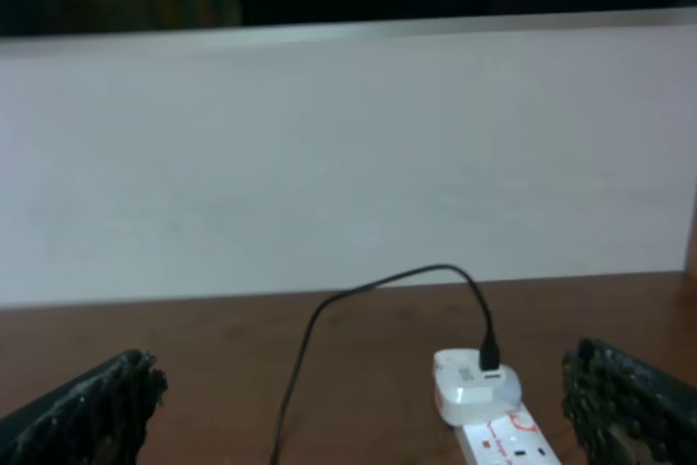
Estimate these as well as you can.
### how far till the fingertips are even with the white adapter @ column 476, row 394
About 7.1 in

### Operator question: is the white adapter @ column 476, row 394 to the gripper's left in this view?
No

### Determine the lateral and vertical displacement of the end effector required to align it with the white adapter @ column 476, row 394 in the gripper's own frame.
Right 4.0 in, down 7.5 in

